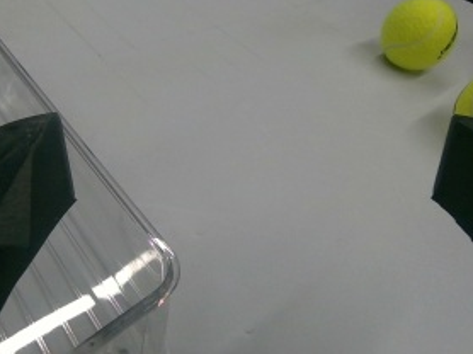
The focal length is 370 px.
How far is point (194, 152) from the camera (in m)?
0.238
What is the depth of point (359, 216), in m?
0.223
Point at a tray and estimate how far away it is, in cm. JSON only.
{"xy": [87, 305], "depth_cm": 16.2}
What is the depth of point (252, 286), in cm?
18.1
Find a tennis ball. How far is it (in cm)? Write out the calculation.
Position in the image: (421, 21)
Edges: (381, 33), (456, 33)
Apparent span = 456 - 381 = 75 px
Physical span ≈ 6.3 cm
Distance from the camera = focal length * physical span / apparent span = 370 * 6.3 / 75 = 31.1 cm
